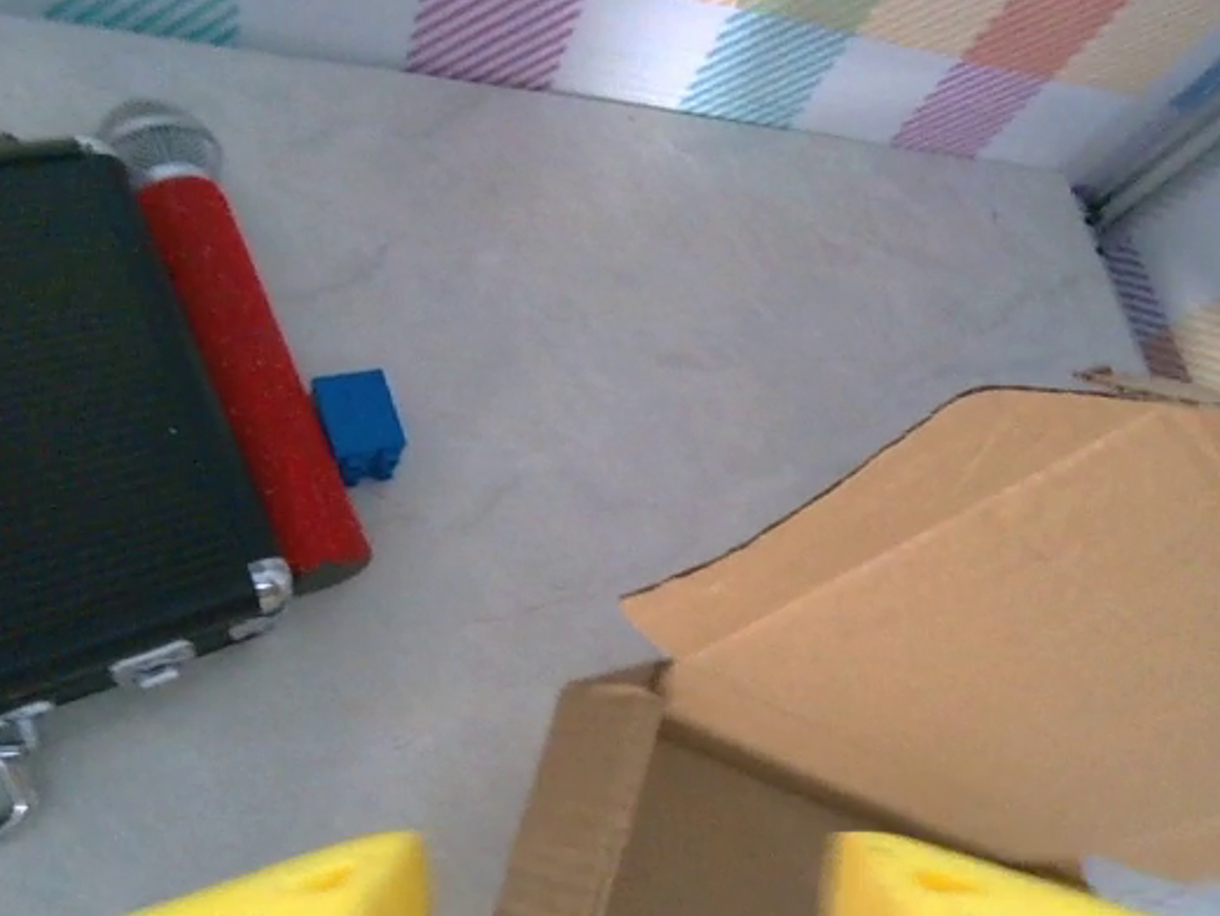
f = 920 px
Question: How far should the jaws open to grab the small blue block? Give it in cm. Return JSON.
Answer: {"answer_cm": 3.0}

Question: How long is the small blue block from one end to the other? Give it in cm. Return JSON.
Answer: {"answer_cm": 4.7}

Question: Range to the paper box? Give it in cm. Return JSON.
Answer: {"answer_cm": 26.3}

Question: Distance of the black case from the lens? Give it in cm. Return JSON.
Answer: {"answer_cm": 30.7}

